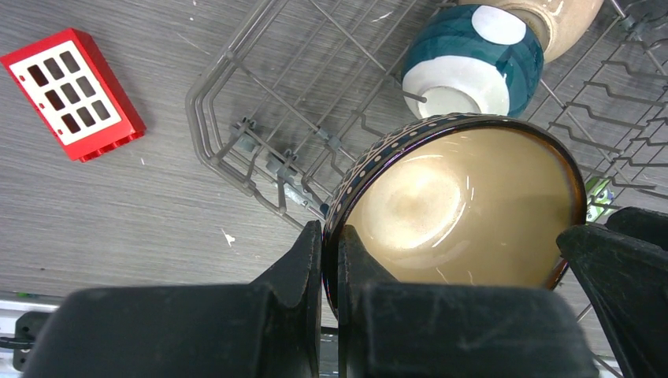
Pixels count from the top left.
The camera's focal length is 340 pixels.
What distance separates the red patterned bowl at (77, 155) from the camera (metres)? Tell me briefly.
I can't answer that: there isn't a red patterned bowl in the photo.

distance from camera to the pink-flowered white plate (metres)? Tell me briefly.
I'd need a view that shows the pink-flowered white plate, and this one doesn't.

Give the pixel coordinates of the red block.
(74, 90)

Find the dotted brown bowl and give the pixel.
(465, 213)

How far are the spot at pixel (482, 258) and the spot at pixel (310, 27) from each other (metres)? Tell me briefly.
My estimate is 0.282 m.

